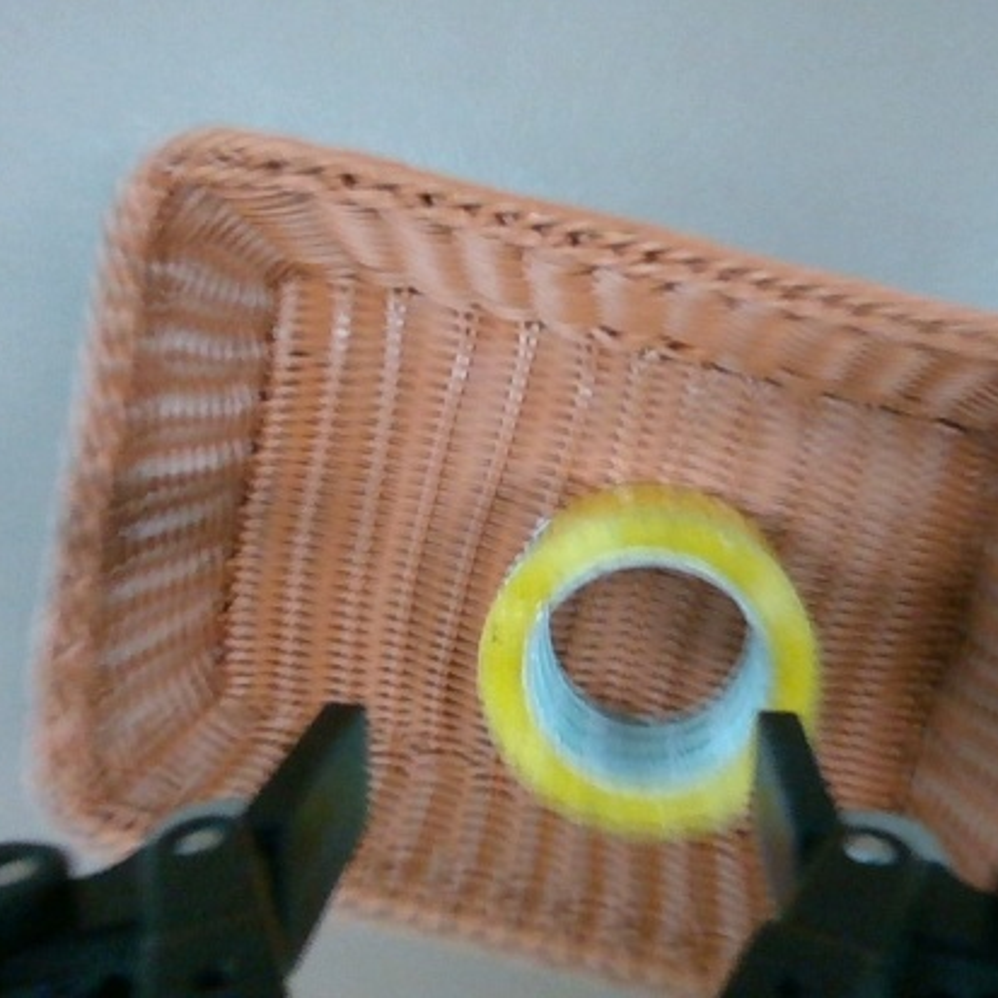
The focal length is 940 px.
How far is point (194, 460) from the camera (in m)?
0.334
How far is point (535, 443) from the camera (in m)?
0.353
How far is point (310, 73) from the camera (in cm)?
34.2
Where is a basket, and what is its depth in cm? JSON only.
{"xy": [636, 262], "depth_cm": 29.1}
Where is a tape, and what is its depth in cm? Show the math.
Position in the image: (641, 808)
Endpoints: (540, 794), (754, 542)
Size in pixels = sqrt((754 - 540)^2 + (794 - 542)^2) = 331 px
Actual size: about 11.1 cm
Distance = focal length * actual size / size in pixels = 940 * 11.1 / 331 = 31.5 cm
